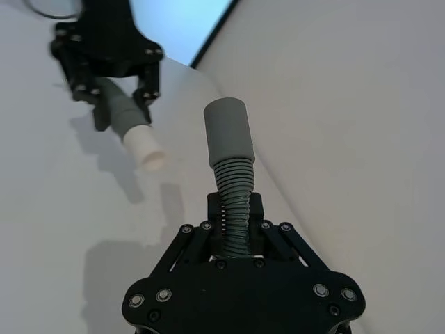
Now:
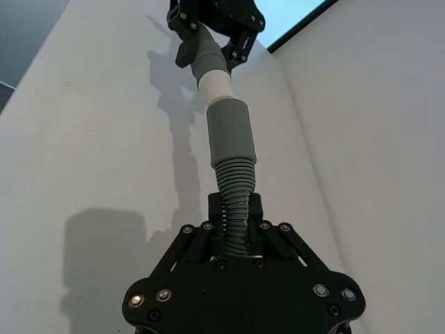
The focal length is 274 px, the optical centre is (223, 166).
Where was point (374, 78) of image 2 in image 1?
[292, 73]
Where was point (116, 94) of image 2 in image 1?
[33, 207]
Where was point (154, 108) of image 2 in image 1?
[79, 200]
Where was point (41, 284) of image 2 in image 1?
out of view
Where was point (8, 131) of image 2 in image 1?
out of view
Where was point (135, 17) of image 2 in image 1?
[32, 106]
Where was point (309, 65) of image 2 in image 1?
[231, 71]
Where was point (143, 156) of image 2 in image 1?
[81, 261]
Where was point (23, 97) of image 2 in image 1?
out of view
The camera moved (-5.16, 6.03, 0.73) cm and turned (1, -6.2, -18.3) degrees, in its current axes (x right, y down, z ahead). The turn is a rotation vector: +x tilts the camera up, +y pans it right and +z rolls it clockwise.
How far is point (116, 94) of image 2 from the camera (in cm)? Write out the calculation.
Match in image 1: (33, 207)
Lens distortion: small
Corrected for the turn = (33, 207) rotated by (-1, 6.2, 18.3) degrees = (70, 156)
Shift in y = 156 - 94 = 62 px
Pixels from centre = 156 - 166 = -10 px
Depth = (focal length * move down - pixels from centre * move ahead) / shift = (274 * 6.03 - (-10) * 0.73) / 62 = (1652.22 - (-7.3)) / 62 = 1659.52 / 62 = 26.8 cm
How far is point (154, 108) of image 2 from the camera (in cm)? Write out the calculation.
Match in image 1: (79, 200)
Lens distortion: small
Corrected for the turn = (79, 200) rotated by (-1, 6.2, 18.3) degrees = (111, 163)
Shift in y = 163 - 108 = 55 px
Pixels from centre = 163 - 166 = -3 px
Depth = (focal length * move down - pixels from centre * move ahead) / shift = (274 * 6.03 - (-3) * 0.73) / 55 = (1652.22 - (-2.19)) / 55 = 1654.41 / 55 = 30.1 cm
